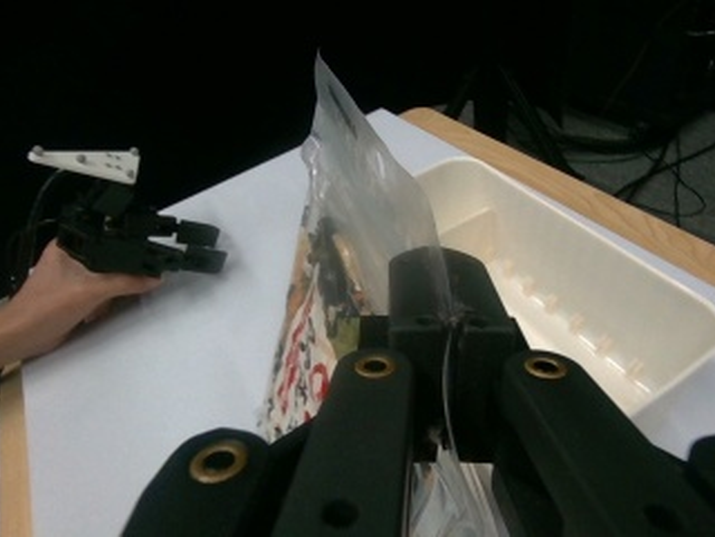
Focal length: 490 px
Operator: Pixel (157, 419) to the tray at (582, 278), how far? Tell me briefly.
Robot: Roughly 33.0 centimetres.
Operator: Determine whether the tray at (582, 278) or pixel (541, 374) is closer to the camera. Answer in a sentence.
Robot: Pixel (541, 374) is nearer the lens.
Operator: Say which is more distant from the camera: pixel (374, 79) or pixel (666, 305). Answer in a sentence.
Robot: Pixel (374, 79) is farther.
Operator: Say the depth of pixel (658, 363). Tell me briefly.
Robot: 29.1 centimetres or so.
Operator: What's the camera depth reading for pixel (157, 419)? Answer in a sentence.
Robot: The camera is 37.9 centimetres from pixel (157, 419).
